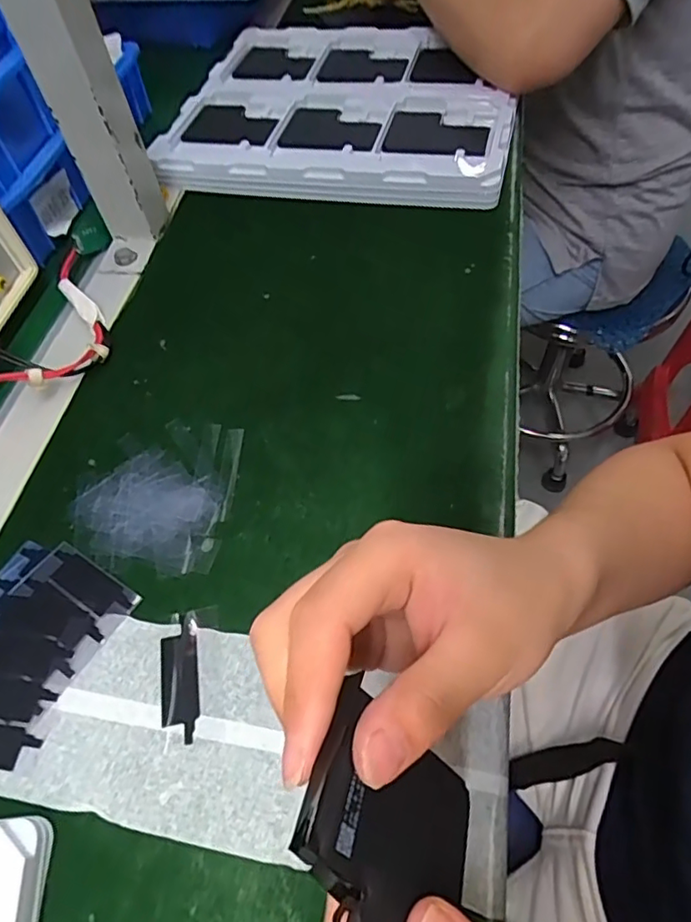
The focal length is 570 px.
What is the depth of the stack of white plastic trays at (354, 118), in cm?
55.9
